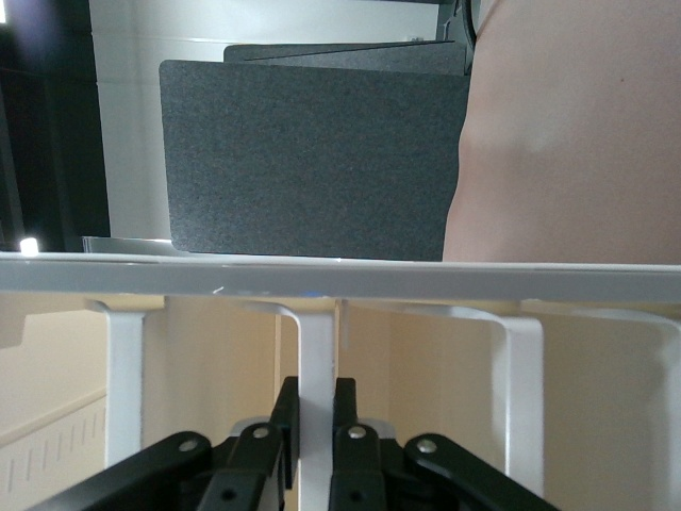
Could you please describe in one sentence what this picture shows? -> Black gripper fingers are on either side of one of several white upright bars below a long white horizontal rail, with dark grey panels and a blurry pinkish surface above.
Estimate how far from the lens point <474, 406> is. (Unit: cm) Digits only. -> 17.0
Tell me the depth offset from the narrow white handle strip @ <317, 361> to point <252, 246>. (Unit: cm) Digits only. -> 257.4
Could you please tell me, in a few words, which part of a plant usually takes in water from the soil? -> The roots
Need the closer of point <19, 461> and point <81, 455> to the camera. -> point <19, 461>
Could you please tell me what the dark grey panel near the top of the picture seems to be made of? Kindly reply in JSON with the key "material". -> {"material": "felt-like fabric"}
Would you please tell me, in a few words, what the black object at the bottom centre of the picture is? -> A robot gripper
